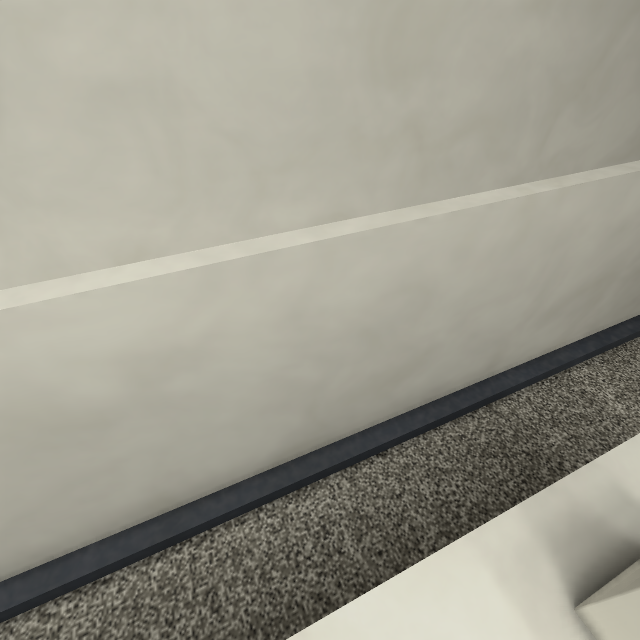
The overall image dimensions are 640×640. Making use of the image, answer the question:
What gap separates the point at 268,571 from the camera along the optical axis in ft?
4.552

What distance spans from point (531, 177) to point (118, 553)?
259.3 centimetres

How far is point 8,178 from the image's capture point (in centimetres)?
101.4

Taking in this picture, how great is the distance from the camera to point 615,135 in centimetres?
200.0

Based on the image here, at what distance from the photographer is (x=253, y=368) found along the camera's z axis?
1105 millimetres

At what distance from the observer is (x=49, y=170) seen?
1.041 metres

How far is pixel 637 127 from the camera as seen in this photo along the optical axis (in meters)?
2.036

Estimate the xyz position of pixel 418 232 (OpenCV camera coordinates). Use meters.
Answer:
(0.283, -0.252, 1.025)

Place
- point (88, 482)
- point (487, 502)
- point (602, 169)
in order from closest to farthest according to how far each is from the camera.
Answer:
point (88, 482) → point (602, 169) → point (487, 502)

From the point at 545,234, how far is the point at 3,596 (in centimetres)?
231.8

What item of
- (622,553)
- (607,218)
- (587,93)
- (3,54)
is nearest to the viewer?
(622,553)

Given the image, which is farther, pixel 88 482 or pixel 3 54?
pixel 88 482

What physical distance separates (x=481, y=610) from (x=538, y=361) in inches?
67.58

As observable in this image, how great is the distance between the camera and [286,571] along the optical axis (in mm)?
1389

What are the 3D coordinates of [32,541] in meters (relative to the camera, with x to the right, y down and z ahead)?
(-0.969, 0.746, 1.200)

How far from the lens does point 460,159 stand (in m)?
1.650

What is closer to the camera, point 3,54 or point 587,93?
point 3,54

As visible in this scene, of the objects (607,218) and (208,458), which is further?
(607,218)

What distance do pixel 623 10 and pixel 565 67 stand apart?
28.8cm

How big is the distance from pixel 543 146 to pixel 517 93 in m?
0.405

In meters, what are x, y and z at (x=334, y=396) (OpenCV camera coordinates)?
(0.058, 0.305, 1.418)

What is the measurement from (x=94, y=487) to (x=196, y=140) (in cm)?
117.0

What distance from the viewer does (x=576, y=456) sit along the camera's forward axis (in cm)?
175.8
